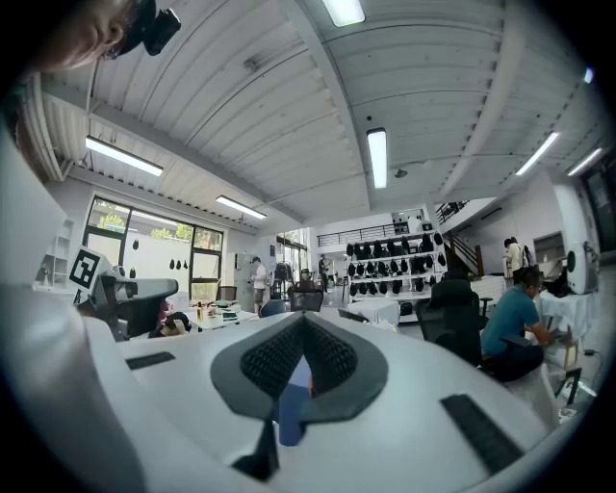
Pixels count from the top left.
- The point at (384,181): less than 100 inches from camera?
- yes
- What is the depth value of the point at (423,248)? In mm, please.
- roughly 2507 millimetres
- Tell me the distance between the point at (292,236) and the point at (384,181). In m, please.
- roughly 4.191 metres
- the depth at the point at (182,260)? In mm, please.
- roughly 3071 millimetres
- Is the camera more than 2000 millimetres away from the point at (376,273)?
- yes
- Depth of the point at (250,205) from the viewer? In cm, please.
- roughly 339.7 centimetres
